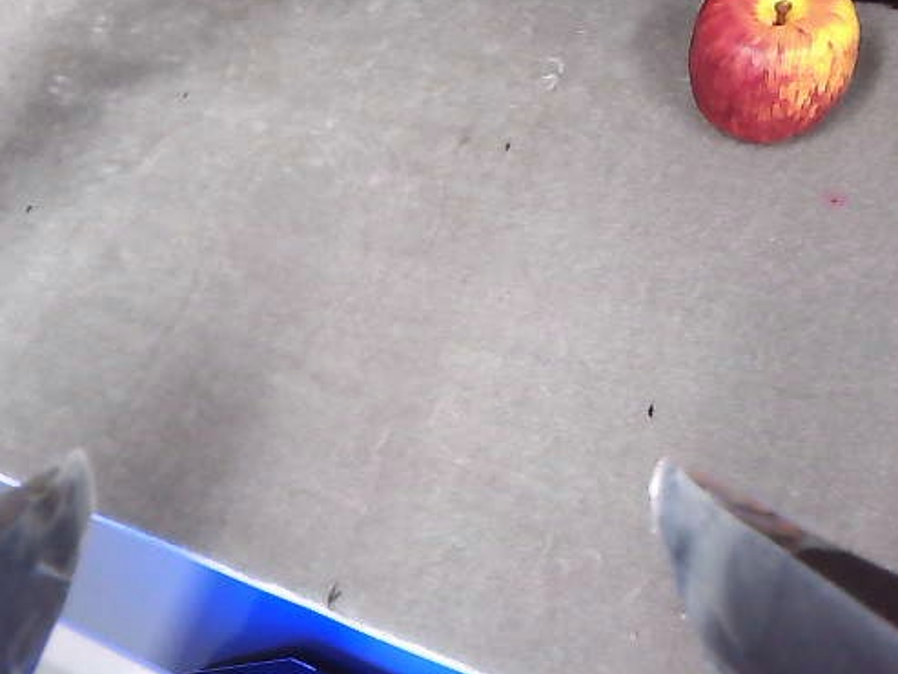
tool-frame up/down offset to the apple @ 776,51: up 5 centimetres
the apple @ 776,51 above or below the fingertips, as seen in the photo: above
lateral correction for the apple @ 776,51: right
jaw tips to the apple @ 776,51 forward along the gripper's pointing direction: 25 centimetres
